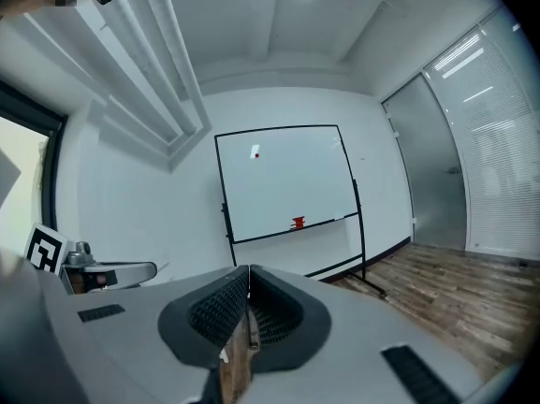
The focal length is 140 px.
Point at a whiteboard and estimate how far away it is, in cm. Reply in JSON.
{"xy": [281, 176], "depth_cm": 113.6}
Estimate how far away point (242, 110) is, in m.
1.51
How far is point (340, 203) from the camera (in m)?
1.15
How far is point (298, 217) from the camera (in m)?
1.12
